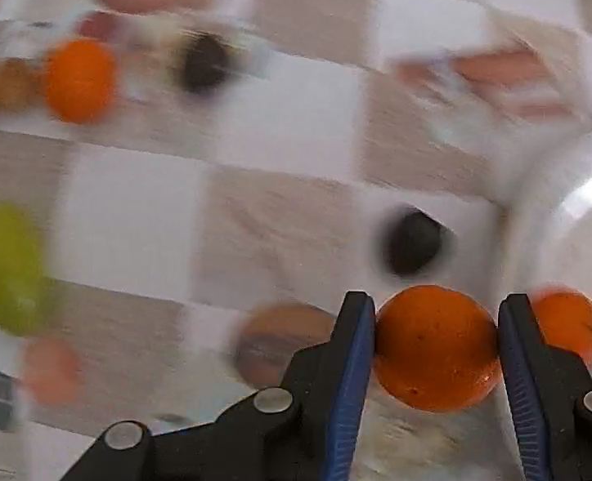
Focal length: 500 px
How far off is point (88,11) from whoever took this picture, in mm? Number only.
235

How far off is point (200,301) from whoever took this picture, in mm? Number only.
206

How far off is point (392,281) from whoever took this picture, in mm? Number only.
214

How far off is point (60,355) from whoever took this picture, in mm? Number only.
194

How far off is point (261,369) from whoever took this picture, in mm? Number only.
200

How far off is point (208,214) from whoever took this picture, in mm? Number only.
215

